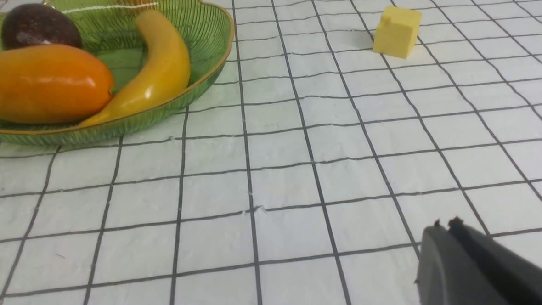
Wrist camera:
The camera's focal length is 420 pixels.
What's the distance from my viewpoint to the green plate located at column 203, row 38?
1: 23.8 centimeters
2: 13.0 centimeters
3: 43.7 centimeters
3
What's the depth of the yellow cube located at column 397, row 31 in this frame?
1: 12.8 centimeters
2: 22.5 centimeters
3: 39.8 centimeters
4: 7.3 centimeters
3
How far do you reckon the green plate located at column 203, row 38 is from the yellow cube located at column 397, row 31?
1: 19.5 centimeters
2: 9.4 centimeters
1
